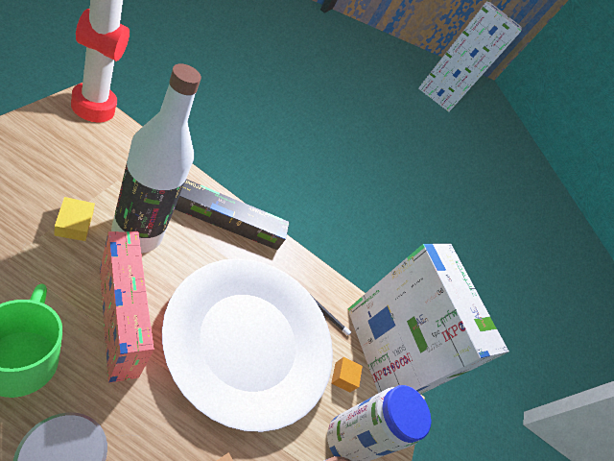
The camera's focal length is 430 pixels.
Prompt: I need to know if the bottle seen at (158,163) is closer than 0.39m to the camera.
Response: nope

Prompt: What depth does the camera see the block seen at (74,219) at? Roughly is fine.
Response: 0.60m

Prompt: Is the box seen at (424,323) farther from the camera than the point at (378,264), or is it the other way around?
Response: the point at (378,264)

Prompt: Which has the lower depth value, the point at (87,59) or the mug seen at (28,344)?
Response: the mug seen at (28,344)

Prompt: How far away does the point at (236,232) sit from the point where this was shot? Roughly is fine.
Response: 0.75m

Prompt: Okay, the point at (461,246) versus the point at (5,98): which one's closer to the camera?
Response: the point at (5,98)

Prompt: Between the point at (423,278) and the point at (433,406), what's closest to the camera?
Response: the point at (423,278)

